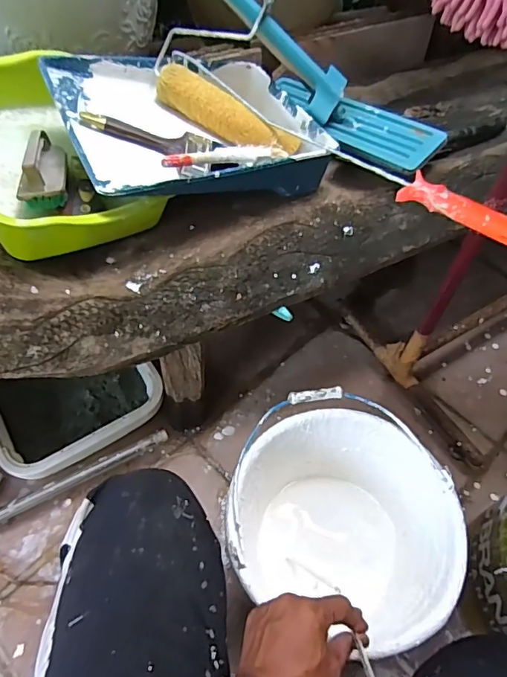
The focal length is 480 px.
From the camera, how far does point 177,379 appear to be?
0.771 m

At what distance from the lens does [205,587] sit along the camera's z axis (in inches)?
20.00

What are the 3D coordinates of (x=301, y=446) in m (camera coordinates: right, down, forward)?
(0.070, 0.157, 0.698)

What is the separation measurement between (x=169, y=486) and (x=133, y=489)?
4.2 centimetres

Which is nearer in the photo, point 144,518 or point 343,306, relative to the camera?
point 144,518

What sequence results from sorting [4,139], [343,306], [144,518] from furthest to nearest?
[343,306], [4,139], [144,518]

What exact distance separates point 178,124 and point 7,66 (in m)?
0.260

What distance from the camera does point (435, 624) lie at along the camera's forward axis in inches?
21.11

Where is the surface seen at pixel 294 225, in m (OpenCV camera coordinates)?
(0.060, -0.168, 0.708)

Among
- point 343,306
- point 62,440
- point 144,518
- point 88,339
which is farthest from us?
point 343,306

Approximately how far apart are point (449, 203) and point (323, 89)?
0.313 meters

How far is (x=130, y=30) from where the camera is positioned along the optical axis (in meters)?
0.786

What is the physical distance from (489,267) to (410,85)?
45.1 centimetres

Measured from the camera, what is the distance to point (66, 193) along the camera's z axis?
0.618 m

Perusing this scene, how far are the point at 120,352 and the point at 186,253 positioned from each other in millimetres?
161

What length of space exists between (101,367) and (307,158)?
1.317 ft

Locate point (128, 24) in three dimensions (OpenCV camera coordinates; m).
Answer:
(-0.203, -0.509, 0.776)

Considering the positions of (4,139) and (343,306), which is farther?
(343,306)

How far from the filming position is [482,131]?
0.845m

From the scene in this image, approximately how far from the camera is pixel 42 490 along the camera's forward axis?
754 millimetres

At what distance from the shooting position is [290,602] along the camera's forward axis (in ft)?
1.450

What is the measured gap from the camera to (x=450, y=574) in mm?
575

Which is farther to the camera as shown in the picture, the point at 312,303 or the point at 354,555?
the point at 312,303
